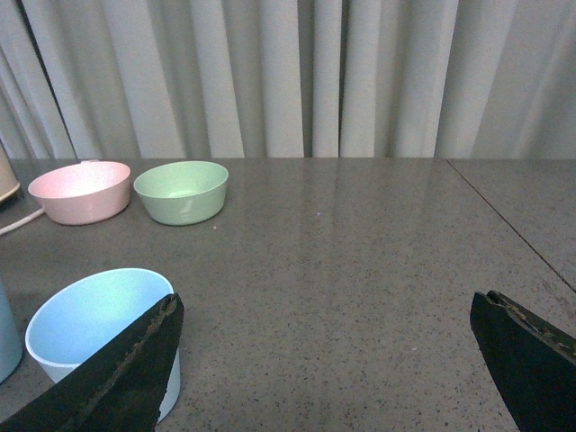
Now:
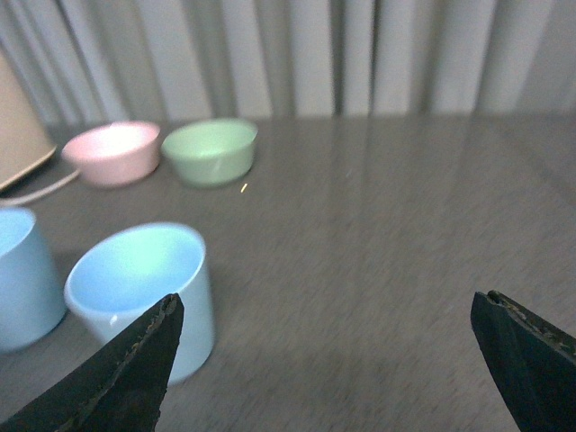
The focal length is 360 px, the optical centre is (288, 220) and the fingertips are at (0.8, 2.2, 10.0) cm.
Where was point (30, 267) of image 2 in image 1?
out of view
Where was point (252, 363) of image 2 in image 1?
[219, 410]
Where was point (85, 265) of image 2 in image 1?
[46, 310]
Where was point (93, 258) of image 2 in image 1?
[56, 302]
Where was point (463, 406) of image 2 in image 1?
out of view
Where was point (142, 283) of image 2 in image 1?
[106, 327]
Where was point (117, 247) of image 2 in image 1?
[81, 290]
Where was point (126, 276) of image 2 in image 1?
[89, 322]
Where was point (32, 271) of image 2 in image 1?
out of view
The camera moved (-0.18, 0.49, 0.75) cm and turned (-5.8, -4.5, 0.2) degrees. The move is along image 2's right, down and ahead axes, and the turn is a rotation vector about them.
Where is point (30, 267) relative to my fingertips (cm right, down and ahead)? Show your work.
Match in image 1: out of view, so can't triangulate
Depth ≈ 25.5 cm
Right of the camera ≈ -18.6 cm
Down from the camera ≈ 3.4 cm
Offset = (right, down, depth) - fingertips = (-18.6, 3.4, 25.5) - (0.8, 2.2, 10.0) = (-19.4, 1.2, 15.5) cm
Would the fingertips close on that exact spot? no
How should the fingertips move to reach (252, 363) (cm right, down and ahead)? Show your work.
Match in image 1: (219, 410)
Lens distortion: small
Without the rotation = (219, 410) rotated by (5.8, 4.5, -0.2) degrees = (251, 364)
Disparity in x = 251 - 252 = -1 px, too small to triangulate
Depth ≈ 25.4 cm
Right of the camera = (x - centre x) × depth / focal length = (252 - 288) × 25.4 / 360 = -2.5 cm
Down from the camera = (y - centre y) × depth / focal length = (363 - 220) × 25.4 / 360 = 10.1 cm
Offset = (right, down, depth) - fingertips = (-2.5, 10.1, 25.4) - (0.8, 2.2, 10.0) = (-3.3, 7.9, 15.4) cm
Would the fingertips close on that exact spot? no
